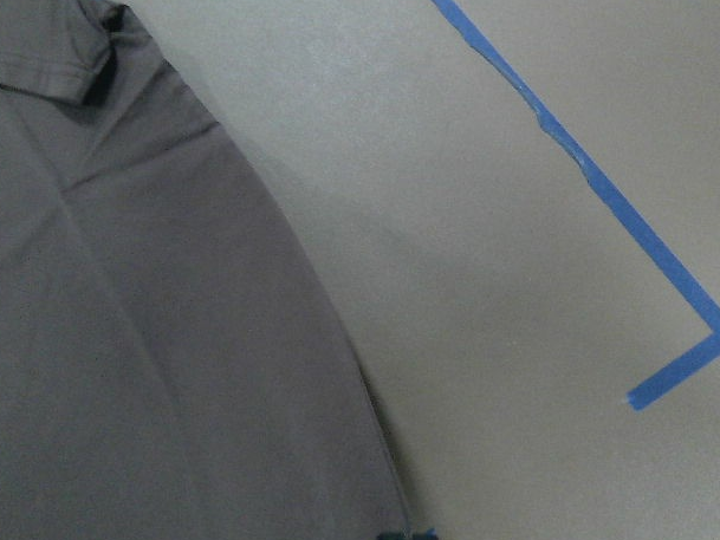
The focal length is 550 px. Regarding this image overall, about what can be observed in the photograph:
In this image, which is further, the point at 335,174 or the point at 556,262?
the point at 335,174

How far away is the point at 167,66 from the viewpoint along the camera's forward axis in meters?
0.34

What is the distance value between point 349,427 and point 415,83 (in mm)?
195

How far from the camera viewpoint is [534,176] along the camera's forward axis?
0.29 meters

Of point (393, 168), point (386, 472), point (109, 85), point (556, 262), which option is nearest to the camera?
point (386, 472)

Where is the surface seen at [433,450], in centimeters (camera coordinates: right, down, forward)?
(3.7, 9.2, 27.7)

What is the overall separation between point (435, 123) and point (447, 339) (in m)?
0.12

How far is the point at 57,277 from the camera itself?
0.31m

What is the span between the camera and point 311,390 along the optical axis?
280 millimetres

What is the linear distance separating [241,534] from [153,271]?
0.15m

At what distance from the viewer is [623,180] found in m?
0.29

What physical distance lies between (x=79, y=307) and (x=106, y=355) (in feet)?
0.10

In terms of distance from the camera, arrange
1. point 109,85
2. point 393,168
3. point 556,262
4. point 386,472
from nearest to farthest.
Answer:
point 386,472, point 556,262, point 393,168, point 109,85

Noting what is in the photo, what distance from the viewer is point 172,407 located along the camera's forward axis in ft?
0.95

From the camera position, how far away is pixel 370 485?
26.1 cm

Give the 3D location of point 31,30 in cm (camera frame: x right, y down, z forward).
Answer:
(-20.8, -15.2, 34.5)

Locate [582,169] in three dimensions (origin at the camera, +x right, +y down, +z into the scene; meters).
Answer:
(0.118, -0.054, 0.291)

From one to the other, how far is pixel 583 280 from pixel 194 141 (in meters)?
0.23

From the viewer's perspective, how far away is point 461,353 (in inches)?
11.16

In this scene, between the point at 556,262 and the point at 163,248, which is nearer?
the point at 556,262

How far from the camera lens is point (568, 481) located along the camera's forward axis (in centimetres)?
26.4

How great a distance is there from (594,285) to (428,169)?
10.7cm
